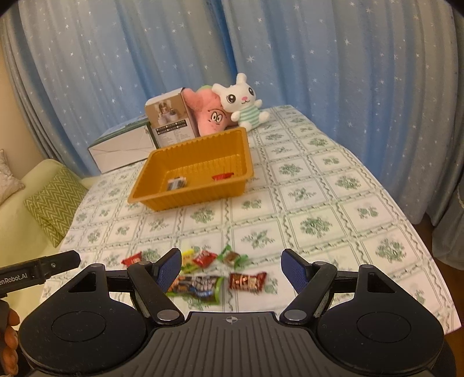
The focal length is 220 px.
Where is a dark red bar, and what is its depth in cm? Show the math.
Location: (247, 282)
Edge pixels: (228, 282), (265, 282)
Size in pixels = 265 - 228 = 37 px
Physical size ~ 5.1 cm
Distance from the camera = focal length * physical size / size in pixels = 220 * 5.1 / 37 = 30.3 cm
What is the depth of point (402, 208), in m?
1.00
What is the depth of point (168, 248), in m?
0.38
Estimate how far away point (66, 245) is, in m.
0.46
